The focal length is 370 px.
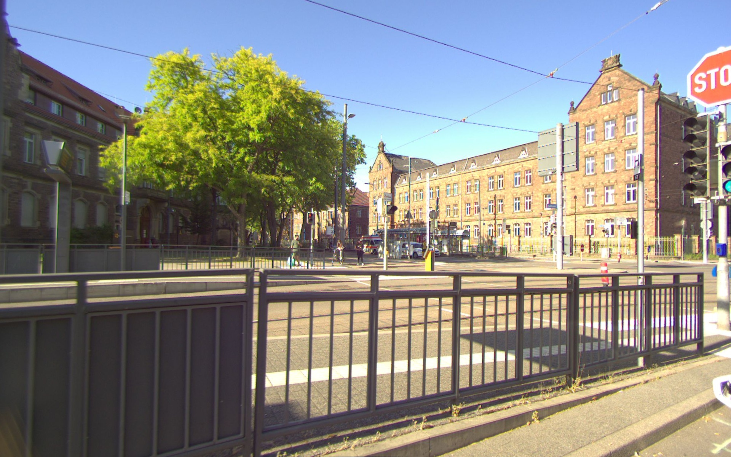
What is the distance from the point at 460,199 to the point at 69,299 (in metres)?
64.0

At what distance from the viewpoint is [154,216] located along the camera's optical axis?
46.8m

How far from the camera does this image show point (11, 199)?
27916 millimetres

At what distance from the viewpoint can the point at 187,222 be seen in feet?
163

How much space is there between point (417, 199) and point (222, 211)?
3802cm

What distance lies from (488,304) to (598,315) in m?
2.15

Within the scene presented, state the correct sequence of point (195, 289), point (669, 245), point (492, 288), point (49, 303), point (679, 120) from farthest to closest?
1. point (669, 245)
2. point (492, 288)
3. point (195, 289)
4. point (49, 303)
5. point (679, 120)

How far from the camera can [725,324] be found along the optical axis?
6403 mm

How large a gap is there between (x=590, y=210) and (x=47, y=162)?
51781 millimetres

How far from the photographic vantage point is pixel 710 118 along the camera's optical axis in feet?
21.2

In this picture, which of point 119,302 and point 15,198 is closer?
point 119,302

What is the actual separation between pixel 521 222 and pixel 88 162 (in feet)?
179

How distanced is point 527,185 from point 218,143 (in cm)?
4516

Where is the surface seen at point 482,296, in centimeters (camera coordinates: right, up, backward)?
(294, -161, -963)

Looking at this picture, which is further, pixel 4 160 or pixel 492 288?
pixel 4 160

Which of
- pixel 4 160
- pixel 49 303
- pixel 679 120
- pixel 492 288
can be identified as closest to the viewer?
pixel 679 120

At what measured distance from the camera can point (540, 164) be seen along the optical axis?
20235 millimetres

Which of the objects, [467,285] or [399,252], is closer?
[467,285]

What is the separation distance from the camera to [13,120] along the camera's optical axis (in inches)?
1104

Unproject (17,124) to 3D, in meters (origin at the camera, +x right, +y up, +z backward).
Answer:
(-26.44, 7.74, -28.26)

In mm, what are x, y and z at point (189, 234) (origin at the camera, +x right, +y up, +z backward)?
(-27613, -461, -57694)

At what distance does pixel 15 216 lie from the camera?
92.4 feet

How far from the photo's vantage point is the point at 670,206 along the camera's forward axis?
43.4 metres
